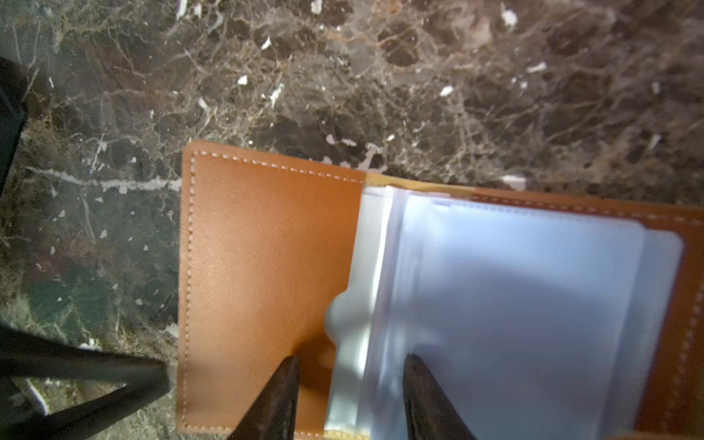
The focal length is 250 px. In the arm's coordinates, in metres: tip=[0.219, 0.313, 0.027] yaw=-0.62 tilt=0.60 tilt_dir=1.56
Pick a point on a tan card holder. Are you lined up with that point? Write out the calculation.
Tan card holder: pixel (270, 209)
Going straight down, the gripper lands at: (346, 369)
Error right in the picture ≈ -0.020 m
Error up in the picture ≈ 0.056 m
Picture right, in the arm's axes = (cos(yaw), sin(yaw)) = (cos(-0.62), sin(-0.62)) = (0.814, -0.581)
Picture up, in the arm's axes = (-sin(yaw), cos(yaw)) = (0.581, 0.814)
Move = error right × picture right + error up × picture up = -0.020 × (0.814, -0.581) + 0.056 × (0.581, 0.814) = (0.016, 0.057) m
Target = tip + move = (0.219, 0.313) + (0.016, 0.057) = (0.235, 0.370) m
Distance to move = √(0.016² + 0.057²) = 0.059 m
Lined up (within 0.02 m)? 0.059 ≥ 0.02, so no
